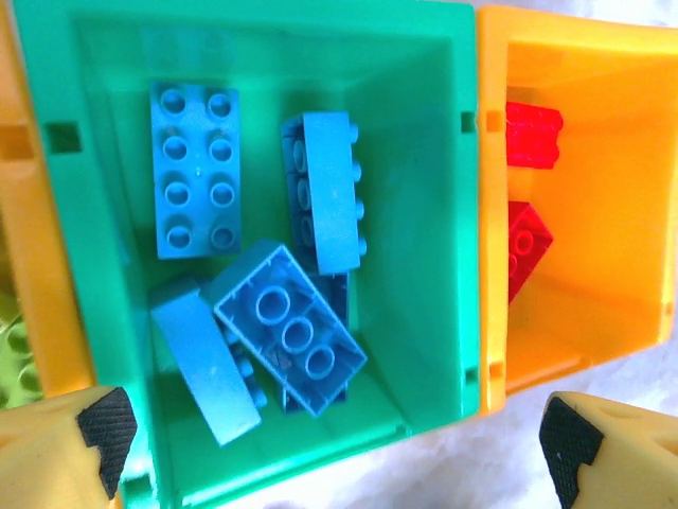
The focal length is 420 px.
Taking depth into account, the green bin located at <444, 127> and the surface at <537, 253> are 13.0cm apart.
The green bin located at <444, 127> has a depth from the camera of 13.6cm.
Seen from the camera, of the surface at <369, 93> and the red bricks located at <533, 134> the further one is the red bricks located at <533, 134>.
For the surface at <429, 66> versus the orange bin located at <604, 265>, closer to the camera is the surface at <429, 66>.
